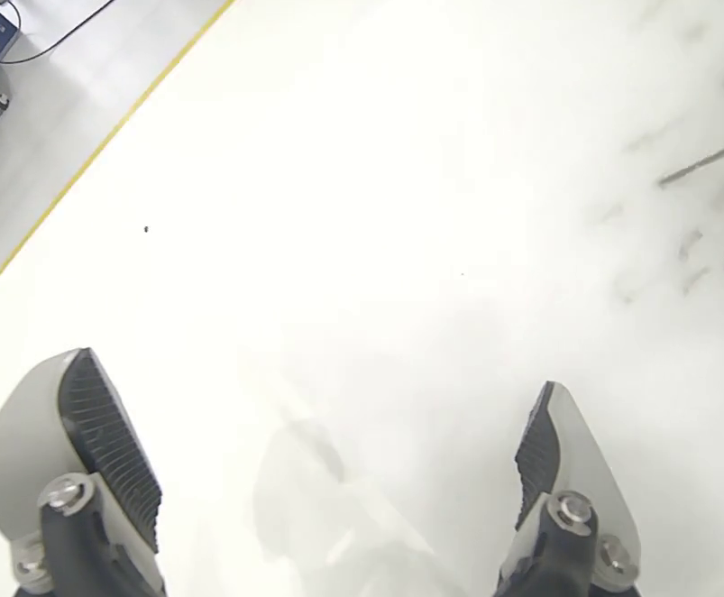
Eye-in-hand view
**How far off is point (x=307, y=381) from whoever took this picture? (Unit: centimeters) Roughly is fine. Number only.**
18

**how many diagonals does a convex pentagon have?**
A convex pentagon has five diagonals.

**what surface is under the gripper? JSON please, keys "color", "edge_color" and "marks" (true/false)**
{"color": "white", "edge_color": "yellow", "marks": true}

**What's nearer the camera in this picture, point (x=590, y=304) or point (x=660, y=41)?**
point (x=590, y=304)

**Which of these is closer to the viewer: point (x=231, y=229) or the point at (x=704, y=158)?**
point at (x=704, y=158)

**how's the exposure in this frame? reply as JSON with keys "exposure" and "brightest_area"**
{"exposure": "very bright, close to washed out", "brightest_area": "the white surface"}

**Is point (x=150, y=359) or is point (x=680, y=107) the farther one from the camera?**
point (x=150, y=359)

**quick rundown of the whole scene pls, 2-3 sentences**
Two gripper fingers with ridged dark pads are spread apart over a mostly empty white surface. There are some dark smudges and a streak on the right, plus a small dark speck on the left. A yellow edge runs across the upper left, with a grey floor and a dark cable beyond it.

